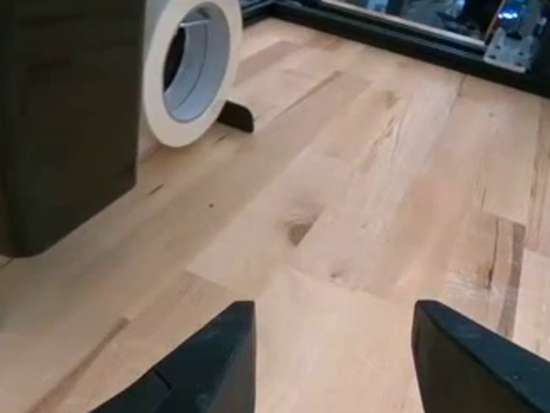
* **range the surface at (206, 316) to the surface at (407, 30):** 56.9cm
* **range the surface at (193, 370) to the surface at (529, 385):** 4.4cm
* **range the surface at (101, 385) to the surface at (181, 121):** 20.2cm
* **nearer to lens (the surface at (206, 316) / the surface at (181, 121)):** The surface at (206, 316)
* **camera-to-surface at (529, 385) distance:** 6.8cm
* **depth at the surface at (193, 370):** 7.2cm
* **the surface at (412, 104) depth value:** 55.1cm
